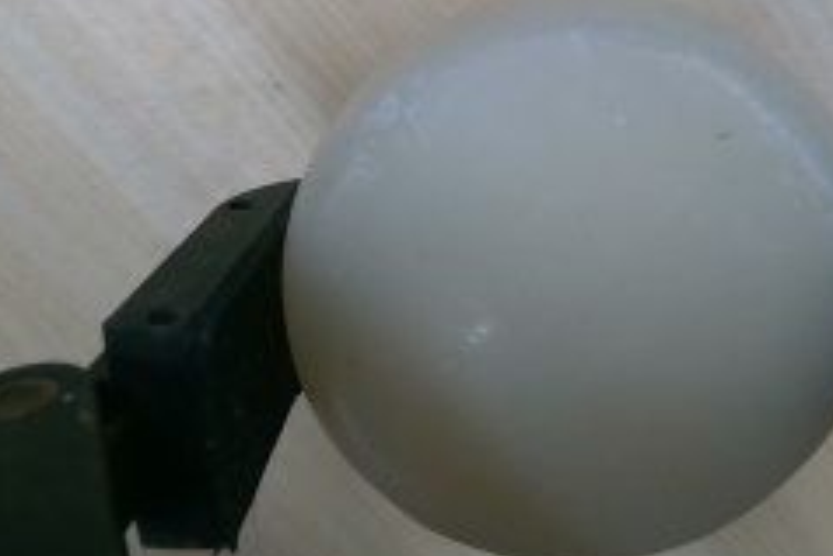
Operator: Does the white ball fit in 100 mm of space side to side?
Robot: Yes
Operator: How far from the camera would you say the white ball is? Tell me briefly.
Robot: About 74 mm.
